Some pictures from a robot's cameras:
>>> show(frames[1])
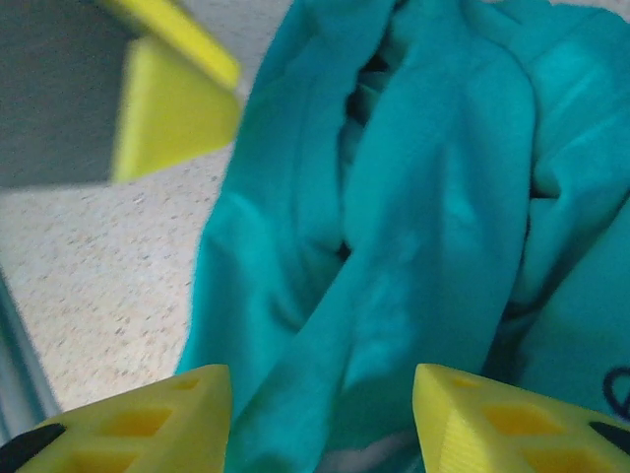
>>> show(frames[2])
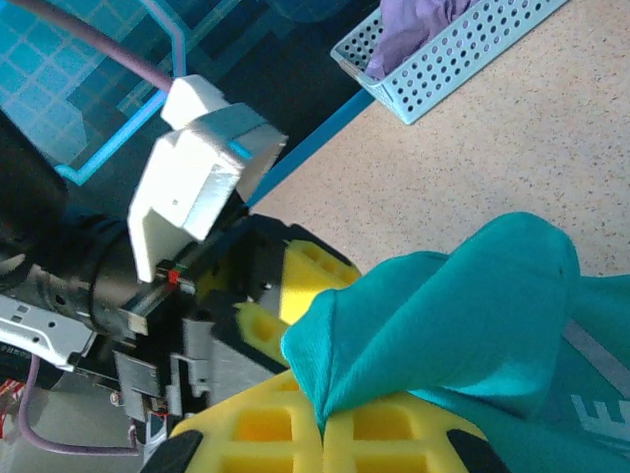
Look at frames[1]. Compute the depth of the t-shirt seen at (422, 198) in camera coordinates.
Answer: approximately 5 inches
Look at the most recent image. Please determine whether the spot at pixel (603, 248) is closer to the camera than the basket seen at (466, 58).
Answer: yes
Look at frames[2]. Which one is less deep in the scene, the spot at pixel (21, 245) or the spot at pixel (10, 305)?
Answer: the spot at pixel (21, 245)
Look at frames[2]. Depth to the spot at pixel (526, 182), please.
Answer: approximately 15 inches
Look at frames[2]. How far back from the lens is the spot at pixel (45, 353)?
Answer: approximately 15 inches
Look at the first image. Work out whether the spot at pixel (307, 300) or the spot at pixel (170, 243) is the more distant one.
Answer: the spot at pixel (170, 243)
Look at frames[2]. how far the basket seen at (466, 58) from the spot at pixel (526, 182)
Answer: approximately 8 inches
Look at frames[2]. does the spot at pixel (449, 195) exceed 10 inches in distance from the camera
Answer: yes
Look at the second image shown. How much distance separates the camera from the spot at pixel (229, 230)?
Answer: approximately 8 inches
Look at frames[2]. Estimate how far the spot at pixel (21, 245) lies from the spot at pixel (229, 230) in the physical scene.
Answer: approximately 3 inches
